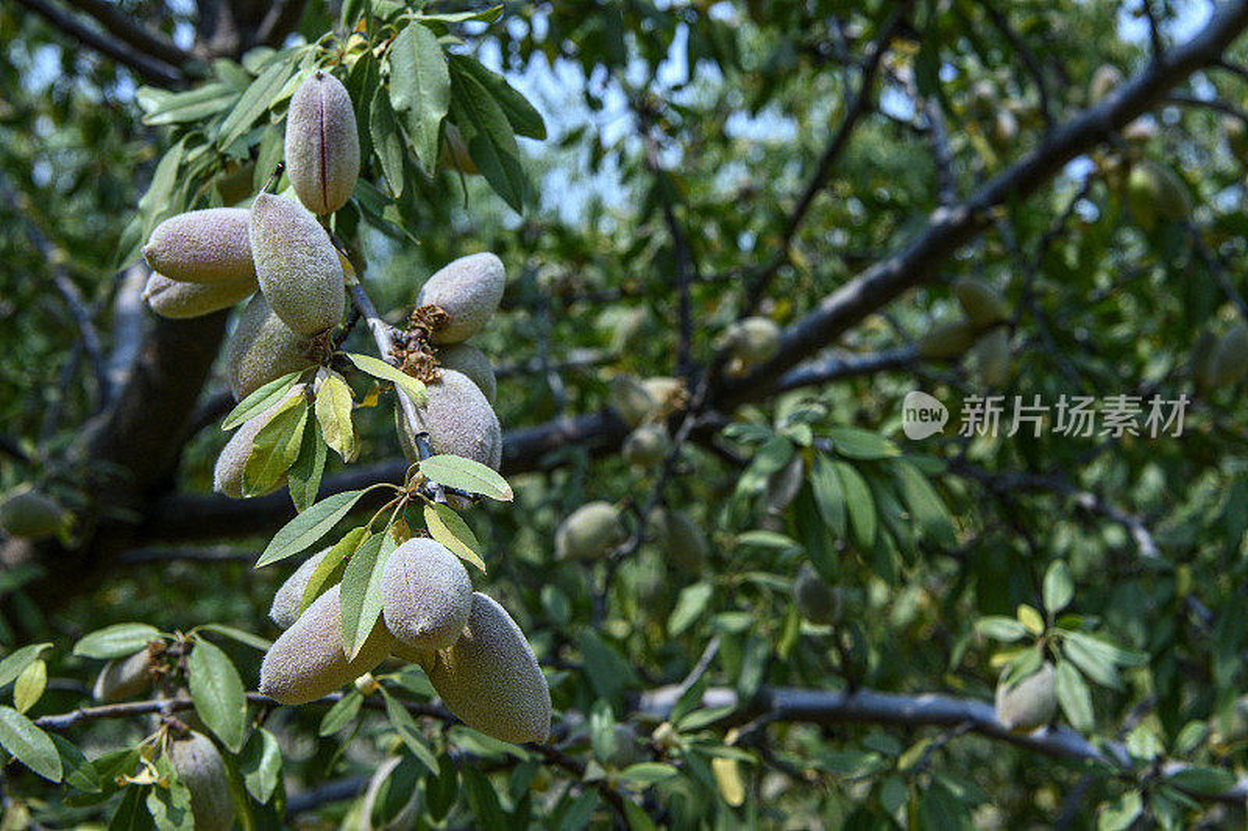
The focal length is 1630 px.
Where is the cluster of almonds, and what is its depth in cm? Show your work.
Location: (451, 418)
Edges: (292, 100), (493, 736)
Size in the image = √((493 − 292)² + (736 − 100)²) = 667 px
Actual size ≈ 17.0 cm
Distance from the camera = focal length × actual size ÷ size in the image = 1630 × 17.0 ÷ 667 = 41.5 cm
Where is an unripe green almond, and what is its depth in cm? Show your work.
Location: (493, 677)
Edges: (473, 593), (524, 741)
Size in the image = √((524 − 473)² + (741 − 593)²) = 157 px
Actual size ≈ 3.8 cm
Distance from the camera = focal length × actual size ÷ size in the image = 1630 × 3.8 ÷ 157 = 39.5 cm
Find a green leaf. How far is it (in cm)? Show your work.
Location: (420, 89)
Edges: (414, 24), (428, 170)
Size in the image = √((428 − 414)² + (170 − 24)²) = 147 px
Actual size ≈ 4.2 cm
Distance from the camera = focal length × actual size ÷ size in the image = 1630 × 4.2 ÷ 147 = 46.6 cm
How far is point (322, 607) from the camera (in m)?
0.391
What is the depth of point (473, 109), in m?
0.511
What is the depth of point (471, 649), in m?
0.392
